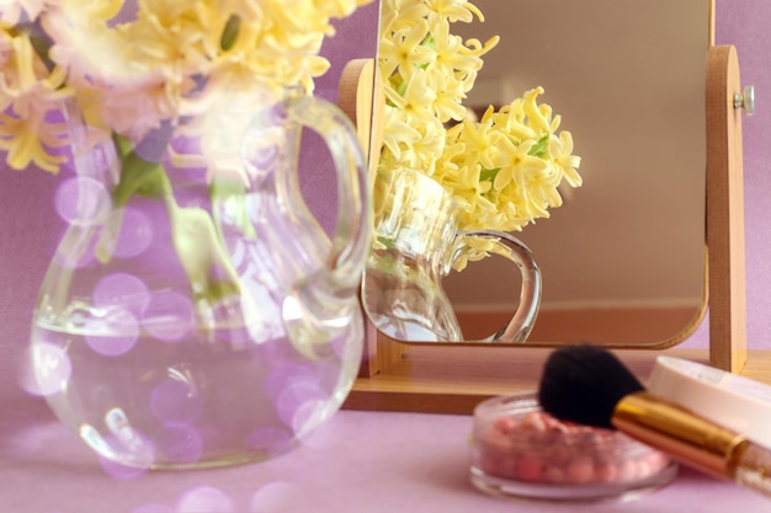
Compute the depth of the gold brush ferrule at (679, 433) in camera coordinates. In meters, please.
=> 0.480 meters
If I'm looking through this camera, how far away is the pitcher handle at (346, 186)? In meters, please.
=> 0.522 meters
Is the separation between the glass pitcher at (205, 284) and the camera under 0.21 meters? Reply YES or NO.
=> NO
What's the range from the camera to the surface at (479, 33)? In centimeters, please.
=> 72.1 centimeters
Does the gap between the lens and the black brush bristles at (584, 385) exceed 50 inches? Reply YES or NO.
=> NO
